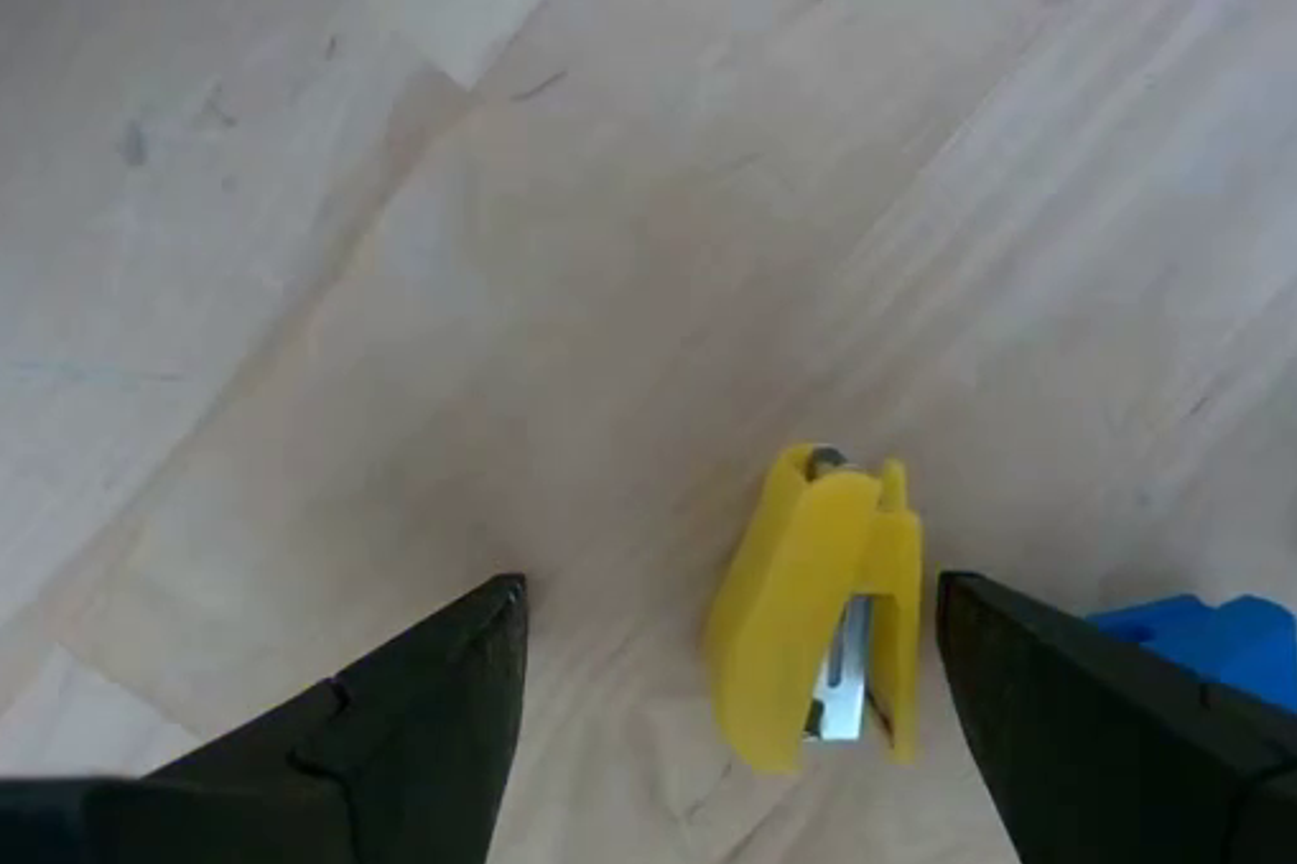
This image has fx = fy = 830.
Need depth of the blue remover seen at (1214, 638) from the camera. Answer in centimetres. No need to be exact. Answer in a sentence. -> The distance from the camera to the blue remover seen at (1214, 638) comes out to 10 centimetres.
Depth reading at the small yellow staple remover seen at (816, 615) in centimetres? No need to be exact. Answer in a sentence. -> Looking through the camera, the small yellow staple remover seen at (816, 615) is about 10 centimetres away.
